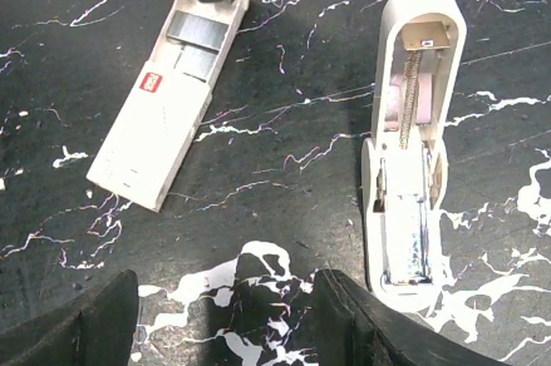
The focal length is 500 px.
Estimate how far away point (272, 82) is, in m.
0.211
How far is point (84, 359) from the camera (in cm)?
9.7
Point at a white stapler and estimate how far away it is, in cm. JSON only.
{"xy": [409, 156], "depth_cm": 18.0}
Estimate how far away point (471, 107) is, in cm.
20.0
